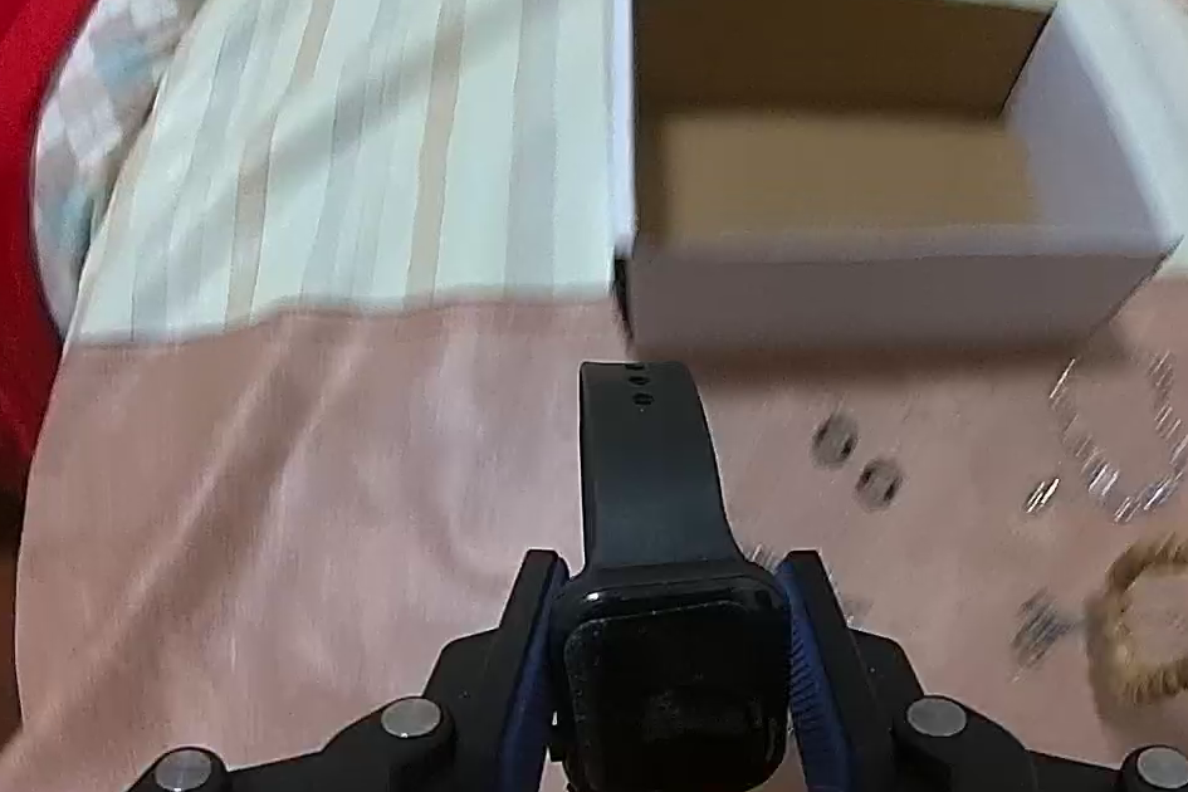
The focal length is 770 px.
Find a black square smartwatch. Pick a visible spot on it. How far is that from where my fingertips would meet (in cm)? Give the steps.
Where the fingertips would meet: at (667, 569), depth ≈ 13.1 cm
Black square smartwatch: at (673, 685), depth ≈ 9.5 cm
Ahead = object depth − fingertip depth = 9.5 − 13.1 = -3.6 cm
Right of the fingertips ≈ 0.1 cm
Down from the fingertips ≈ 0.7 cm
Straight-line distance = √(ahead² + right² + down²) = √((-3.6)² + 0.1² + 0.7²) = 3.7 cm
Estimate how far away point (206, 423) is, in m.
0.25
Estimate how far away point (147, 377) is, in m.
0.26
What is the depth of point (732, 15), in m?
0.27
